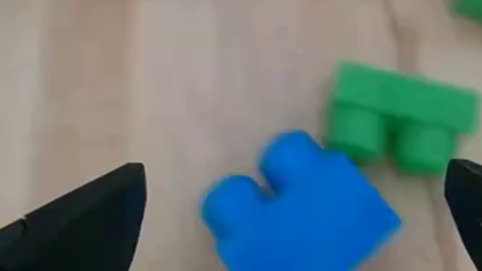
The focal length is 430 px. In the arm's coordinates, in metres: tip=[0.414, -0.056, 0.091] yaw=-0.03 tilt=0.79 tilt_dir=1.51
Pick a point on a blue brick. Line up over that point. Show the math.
Blue brick: at (299, 223)
Spot straight below the gripper: (276, 218)
Error right in the picture ≈ 0.009 m
Error up in the picture ≈ -0.002 m
Picture right, in the arm's axes = (cos(yaw), sin(yaw)) = (cos(-0.03), sin(-0.03)) = (1.000, -0.030)
Picture up, in the arm's axes = (-sin(yaw), cos(yaw)) = (0.030, 1.000)
Move = error right * picture right + error up * picture up = 0.009 * (1.000, -0.030) + (-0.002) * (0.030, 1.000) = (0.009, -0.002) m
Target = tip + move = (0.414, -0.056) + (0.009, -0.002) = (0.423, -0.058) m
Length of the move = sqrt(0.009^2 + (-0.002)^2) = 0.009 m
Lined up before moving (within 0.02 m)? 0.009 < 0.02, so yes
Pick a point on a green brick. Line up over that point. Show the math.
Green brick: at (401, 112)
Spot straight below the gripper: (276, 218)
Error right in the picture ≈ 0.054 m
Error up in the picture ≈ 0.044 m
Picture right, in the arm's axes = (cos(yaw), sin(yaw)) = (cos(-0.03), sin(-0.03)) = (1.000, -0.030)
Picture up, in the arm's axes = (-sin(yaw), cos(yaw)) = (0.030, 1.000)
Move = error right * picture right + error up * picture up = 0.054 * (1.000, -0.030) + 0.044 * (0.030, 1.000) = (0.055, 0.042) m
Target = tip + move = (0.414, -0.056) + (0.055, 0.042) = (0.469, -0.014) m
Length of the move = sqrt(0.055^2 + 0.042^2) = 0.069 m
Lined up before moving (within 0.02 m)? 0.069 >= 0.02, so no
